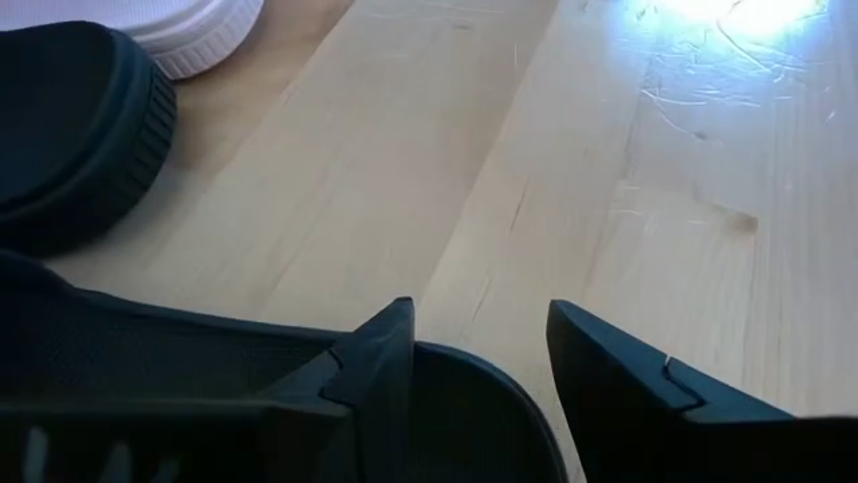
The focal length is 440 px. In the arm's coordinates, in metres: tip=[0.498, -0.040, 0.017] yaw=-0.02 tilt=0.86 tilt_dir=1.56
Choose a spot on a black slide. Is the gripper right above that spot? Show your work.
Black slide: pixel (87, 98)
Where the gripper would land: (469, 339)
Error right in the picture ~ -0.124 m
Error up in the picture ~ 0.074 m
Picture right, in the arm's axes = (cos(yaw), sin(yaw)) = (cos(-0.02), sin(-0.02)) = (1.000, -0.020)
Picture up, in the arm's axes = (-sin(yaw), cos(yaw)) = (0.020, 1.000)
Move = error right * picture right + error up * picture up = -0.124 * (1.000, -0.020) + 0.074 * (0.020, 1.000) = (-0.123, 0.076) m
New position = tip + move = (0.498, -0.040) + (-0.123, 0.076) = (0.375, 0.036) m
Length of the move = sqrt((-0.123)**2 + 0.076**2) = 0.145 m
Lined up (within 0.02 m)? 0.145 >= 0.02, so no
